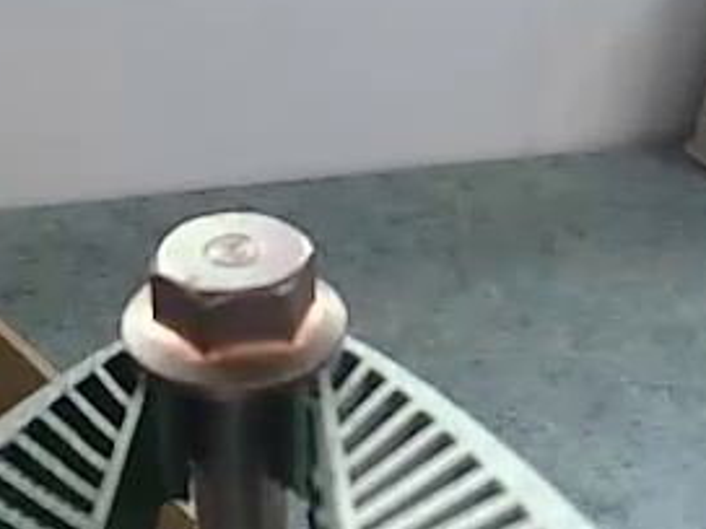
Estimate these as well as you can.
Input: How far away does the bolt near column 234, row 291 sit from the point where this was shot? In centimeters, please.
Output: roughly 10.4 centimeters
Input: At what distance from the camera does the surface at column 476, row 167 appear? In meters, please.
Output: roughly 0.682 meters
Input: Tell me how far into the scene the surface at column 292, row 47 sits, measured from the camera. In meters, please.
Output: roughly 0.582 meters
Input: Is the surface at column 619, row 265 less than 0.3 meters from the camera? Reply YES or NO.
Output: NO
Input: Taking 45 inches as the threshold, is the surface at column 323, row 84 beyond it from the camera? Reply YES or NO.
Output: NO
